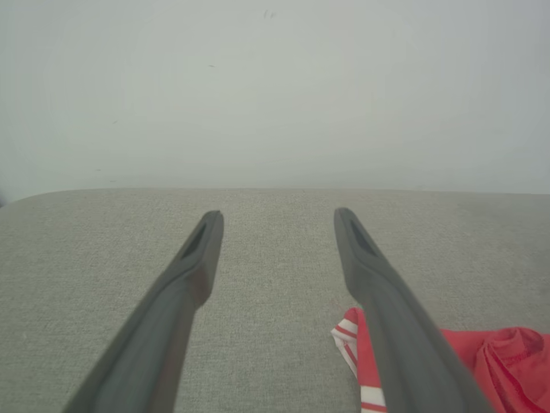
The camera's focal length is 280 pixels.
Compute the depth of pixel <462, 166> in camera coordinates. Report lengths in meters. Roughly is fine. 0.66
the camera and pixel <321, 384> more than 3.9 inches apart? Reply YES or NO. YES
